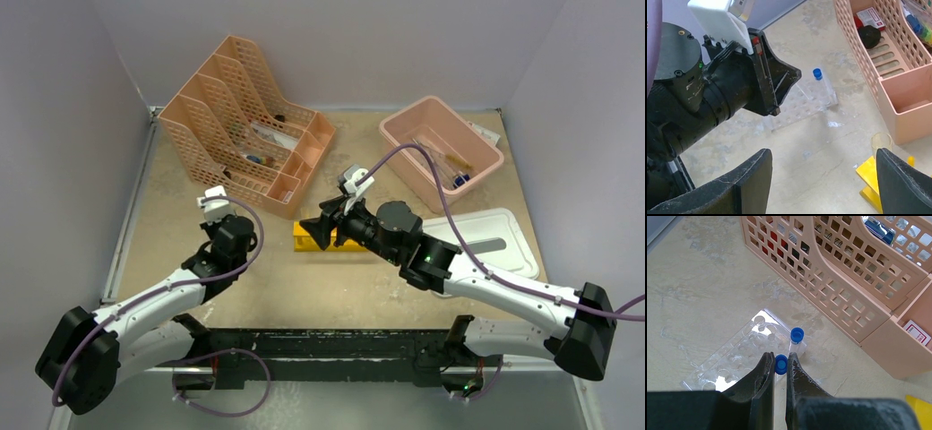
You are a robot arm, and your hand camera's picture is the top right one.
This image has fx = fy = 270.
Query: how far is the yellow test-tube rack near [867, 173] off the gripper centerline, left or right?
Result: 0.049 m right
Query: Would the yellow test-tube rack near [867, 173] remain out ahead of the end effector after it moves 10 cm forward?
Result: no
